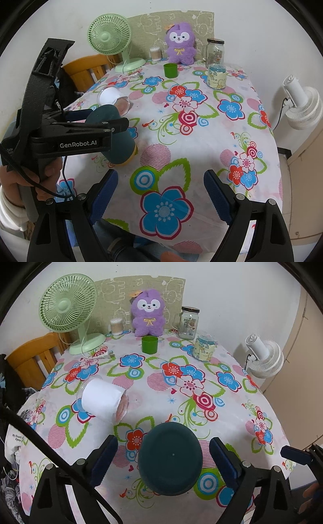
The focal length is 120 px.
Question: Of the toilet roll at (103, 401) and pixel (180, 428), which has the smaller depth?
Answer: Pixel (180, 428), I think.

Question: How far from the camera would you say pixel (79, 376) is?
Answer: The depth is 296 millimeters.

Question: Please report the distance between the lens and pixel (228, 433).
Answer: Its depth is about 218 millimeters.

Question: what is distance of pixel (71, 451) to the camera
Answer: 172 millimeters.

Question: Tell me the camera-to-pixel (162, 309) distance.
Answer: Close to 406 millimeters.

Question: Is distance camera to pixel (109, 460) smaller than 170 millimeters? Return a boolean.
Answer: true

